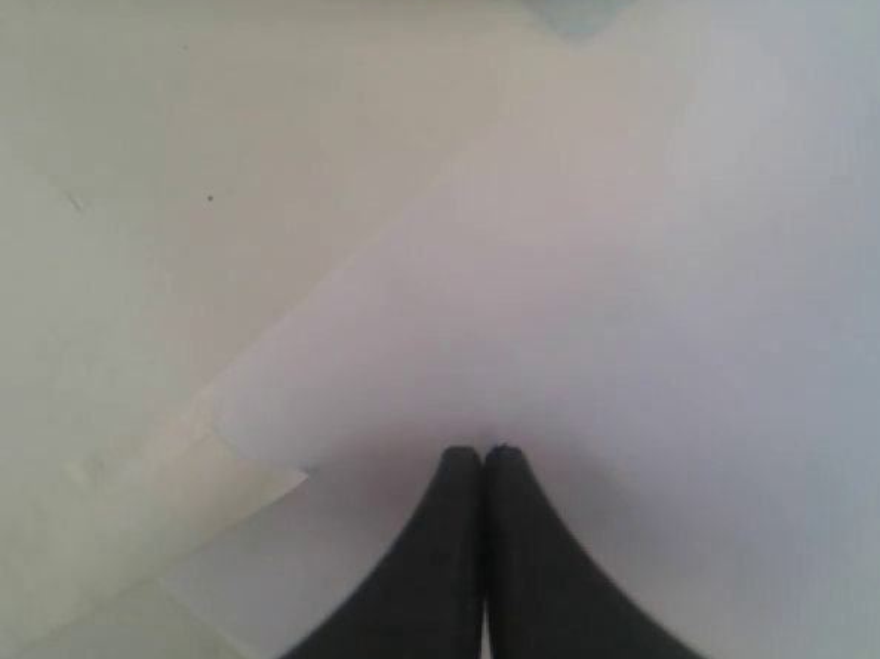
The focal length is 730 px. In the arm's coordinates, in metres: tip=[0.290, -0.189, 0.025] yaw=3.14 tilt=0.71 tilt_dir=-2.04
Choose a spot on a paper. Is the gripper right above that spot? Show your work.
Paper: at (665, 283)
Spot straight below the gripper: (451, 502)
Gap right in the picture ≈ 0.051 m
Gap up in the picture ≈ 0.047 m
Picture right, in the arm's axes = (cos(yaw), sin(yaw)) = (cos(3.14), sin(3.14)) = (-1.000, 0.002)
Picture up, in the arm's axes = (-sin(yaw), cos(yaw)) = (-0.002, -1.000)
Move = gap right · picture right + gap up · picture up = 0.051 · (-1.000, 0.002) + 0.047 · (-0.002, -1.000) = (-0.051, -0.047) m
Goal = tip + move = (0.290, -0.189) + (-0.051, -0.047) = (0.239, -0.236) m
Distance to move = √((-0.051)² + (-0.047)²) = 0.069 m
Lined up (within 0.02 m)? 0.069 ≥ 0.02, so no
